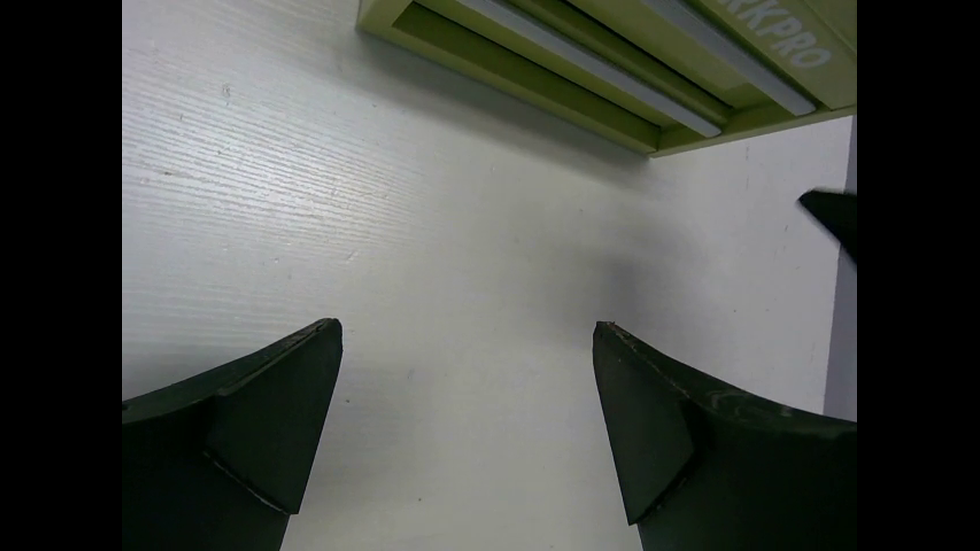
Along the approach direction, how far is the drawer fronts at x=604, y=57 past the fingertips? 19.4 centimetres
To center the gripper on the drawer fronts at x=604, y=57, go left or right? Right
